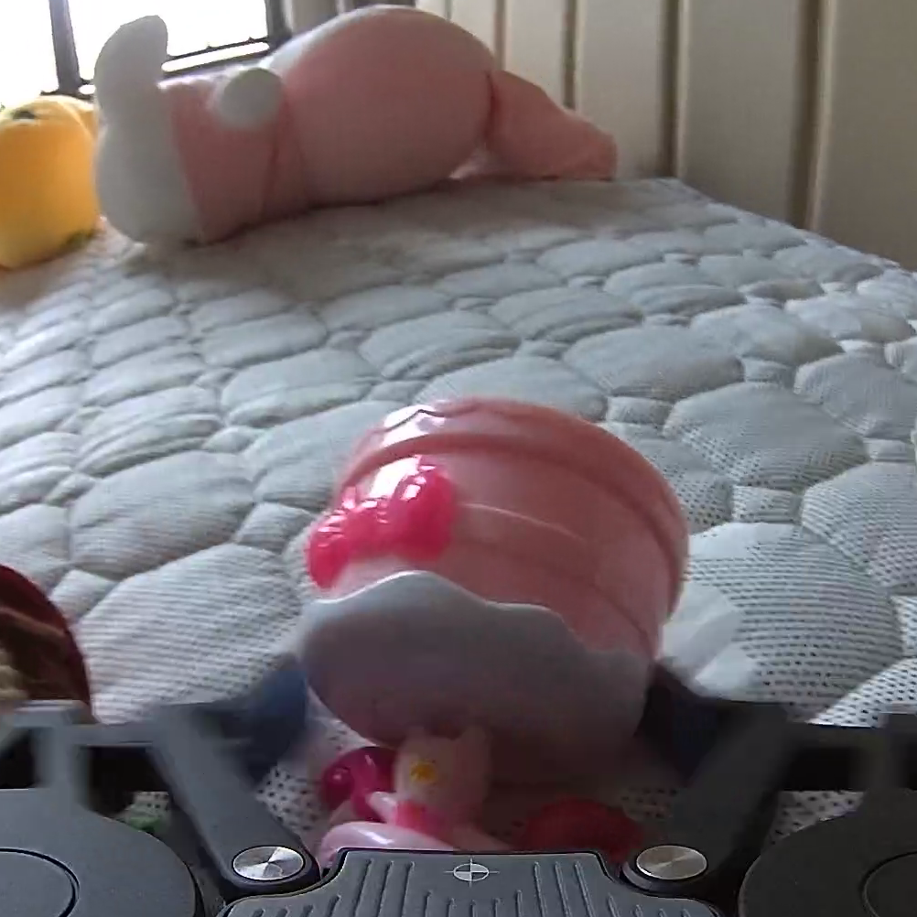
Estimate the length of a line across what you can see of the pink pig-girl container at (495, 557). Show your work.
True size ~ 5.5 cm
Opposite edges: (445, 731), (539, 407)
Apparent size = sqrt((539 - 445)**2 + (731 - 407)**2) = 337 px
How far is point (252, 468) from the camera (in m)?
0.252
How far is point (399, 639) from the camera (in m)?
0.097
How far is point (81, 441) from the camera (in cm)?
28.3
